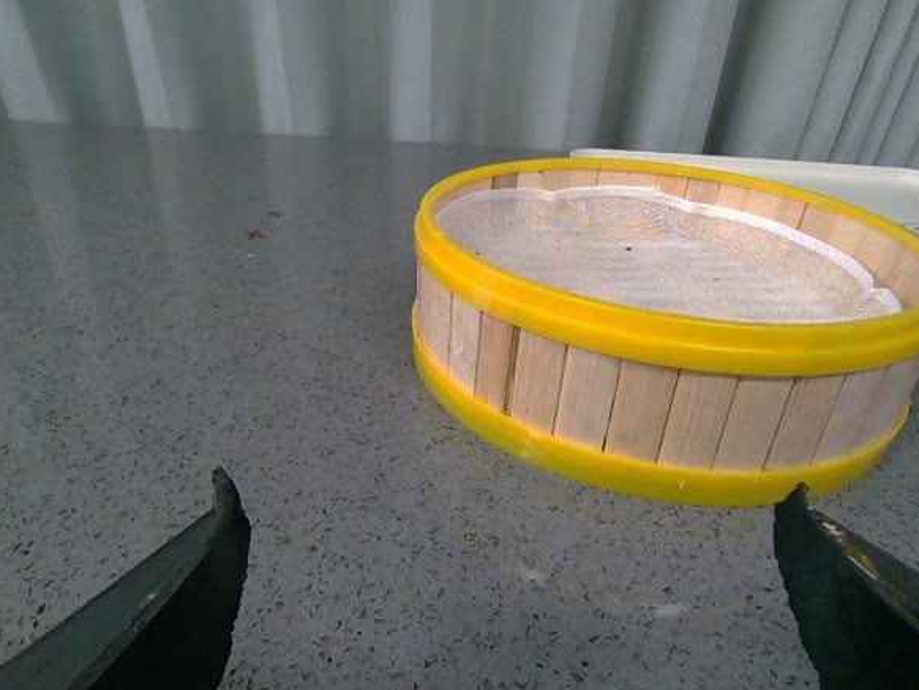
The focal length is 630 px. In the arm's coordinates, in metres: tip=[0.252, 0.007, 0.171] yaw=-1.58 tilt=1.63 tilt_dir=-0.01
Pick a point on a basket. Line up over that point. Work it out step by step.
Basket: at (633, 401)
Where the gripper would land: below the image
Offset right in the image: about 0.051 m
Offset up in the image: about 0.097 m
Image right, in the arm's axes = (cos(yaw), sin(yaw)) = (cos(-1.58), sin(-1.58)) = (-0.009, -1.000)
Image up, in the arm's axes = (-sin(yaw), cos(yaw)) = (1.000, -0.009)
Move = offset right * image right + offset up * image up = 0.051 * (-0.009, -1.000) + 0.097 * (1.000, -0.009) = (0.097, -0.052) m
New position = tip + move = (0.252, 0.007) + (0.097, -0.052) = (0.349, -0.045) m
Length of the move = sqrt(0.097^2 + (-0.052)^2) = 0.110 m
Lined up before moving (within 0.02 m)? 0.110 >= 0.02, so no
